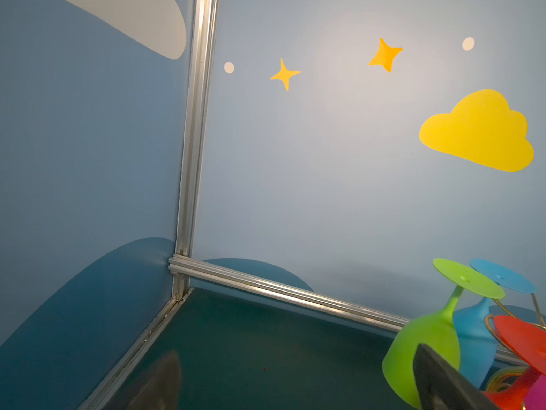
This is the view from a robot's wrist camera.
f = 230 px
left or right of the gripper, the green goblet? right
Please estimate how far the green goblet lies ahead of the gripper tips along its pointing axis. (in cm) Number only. 14.3
